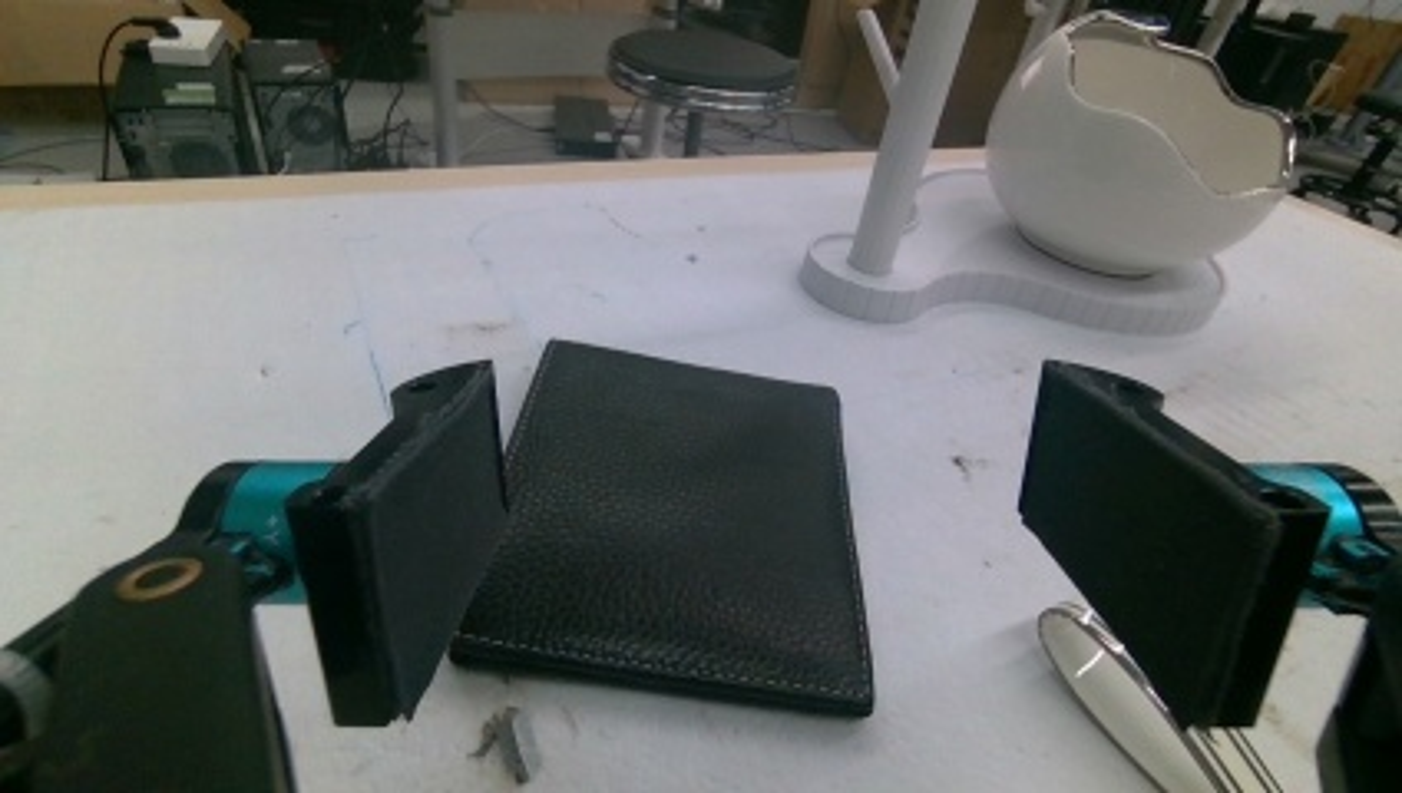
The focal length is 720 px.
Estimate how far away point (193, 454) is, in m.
0.20
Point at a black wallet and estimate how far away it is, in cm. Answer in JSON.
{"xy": [672, 583], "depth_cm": 17.9}
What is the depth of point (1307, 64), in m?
2.92
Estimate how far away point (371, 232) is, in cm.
31.4
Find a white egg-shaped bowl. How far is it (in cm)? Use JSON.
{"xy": [1142, 160], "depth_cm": 30.1}
